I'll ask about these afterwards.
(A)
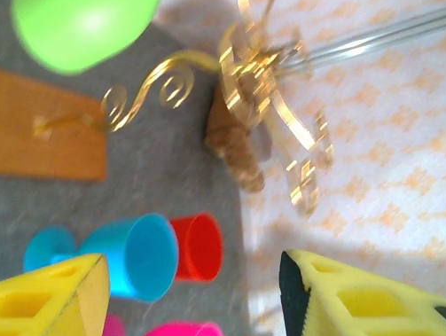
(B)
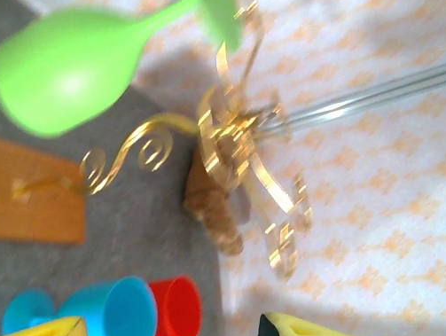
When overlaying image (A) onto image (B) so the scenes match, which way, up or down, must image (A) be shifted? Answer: Down
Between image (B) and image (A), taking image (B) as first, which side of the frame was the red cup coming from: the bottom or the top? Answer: The bottom
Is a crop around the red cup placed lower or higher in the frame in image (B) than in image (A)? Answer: Lower
